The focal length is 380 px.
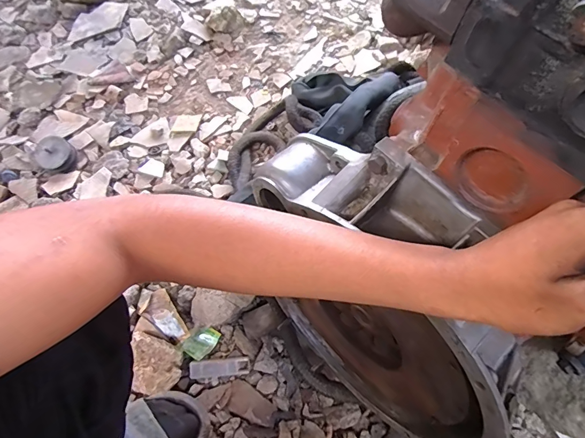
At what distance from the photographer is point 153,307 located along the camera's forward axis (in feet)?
2.12

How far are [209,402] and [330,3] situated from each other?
1031mm

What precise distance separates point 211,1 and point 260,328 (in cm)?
88.7

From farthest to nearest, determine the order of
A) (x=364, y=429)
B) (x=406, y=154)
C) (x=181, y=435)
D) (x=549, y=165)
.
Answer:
(x=364, y=429) > (x=181, y=435) > (x=406, y=154) > (x=549, y=165)

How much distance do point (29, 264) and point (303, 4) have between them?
3.458 feet

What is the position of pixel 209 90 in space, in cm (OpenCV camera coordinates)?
(-20.0, -31.1, 90.9)

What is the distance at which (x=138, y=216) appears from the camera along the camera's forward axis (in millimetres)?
264

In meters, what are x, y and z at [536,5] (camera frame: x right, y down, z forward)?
(0.133, -0.117, 0.205)

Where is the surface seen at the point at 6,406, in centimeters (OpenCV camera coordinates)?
(-18.7, 12.3, 24.6)

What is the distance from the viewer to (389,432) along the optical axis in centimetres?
60.1

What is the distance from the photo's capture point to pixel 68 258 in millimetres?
232

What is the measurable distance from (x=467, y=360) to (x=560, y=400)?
313mm

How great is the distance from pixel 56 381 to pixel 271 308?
1.351ft

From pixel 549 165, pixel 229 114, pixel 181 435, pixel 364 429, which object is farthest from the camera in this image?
pixel 229 114

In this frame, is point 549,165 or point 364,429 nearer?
point 549,165

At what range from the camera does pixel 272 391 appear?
0.64m

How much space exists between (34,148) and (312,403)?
30.24 inches

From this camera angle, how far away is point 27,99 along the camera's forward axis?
33.77 inches

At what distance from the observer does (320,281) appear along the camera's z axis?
257 millimetres

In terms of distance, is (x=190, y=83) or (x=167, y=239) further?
(x=190, y=83)

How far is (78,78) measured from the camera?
900 mm

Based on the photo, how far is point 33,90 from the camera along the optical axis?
34.02 inches

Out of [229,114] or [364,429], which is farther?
[229,114]
